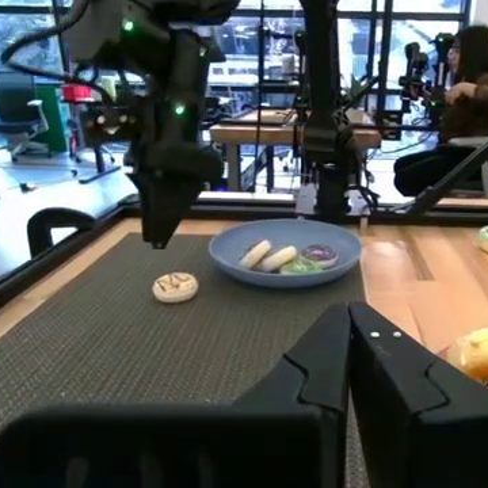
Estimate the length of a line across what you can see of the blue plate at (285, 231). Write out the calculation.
Actual size ≈ 19.5 cm
Edges: (210, 254), (359, 254)
Apparent size = 359 - 210 = 149 px
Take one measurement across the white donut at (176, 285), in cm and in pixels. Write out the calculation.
Actual size ≈ 4.9 cm
Edges: (152, 288), (197, 288)
Apparent size = 197 - 152 = 45 px
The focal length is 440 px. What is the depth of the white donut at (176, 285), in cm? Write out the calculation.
Distance from the camera = focal length × actual size / apparent size = 440 × 4.9 / 45 = 47.9 cm
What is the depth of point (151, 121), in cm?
39.2
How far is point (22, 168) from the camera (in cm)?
467.1
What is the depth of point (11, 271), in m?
0.53
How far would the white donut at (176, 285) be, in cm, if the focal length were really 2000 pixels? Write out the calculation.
Distance from the camera = focal length × actual size / apparent size = 2000 × 4.9 / 45 = 217.8 cm
